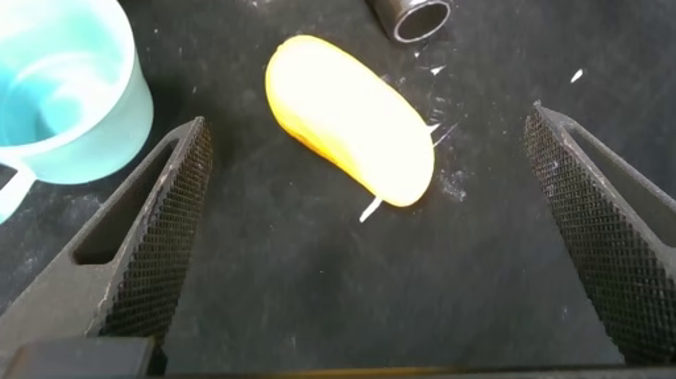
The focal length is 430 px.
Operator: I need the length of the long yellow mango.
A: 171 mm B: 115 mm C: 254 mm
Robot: B
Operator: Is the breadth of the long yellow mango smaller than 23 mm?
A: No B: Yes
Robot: A
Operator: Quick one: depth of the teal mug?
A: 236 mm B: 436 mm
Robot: A
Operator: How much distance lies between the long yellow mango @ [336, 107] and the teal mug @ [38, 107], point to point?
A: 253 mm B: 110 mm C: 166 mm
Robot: C
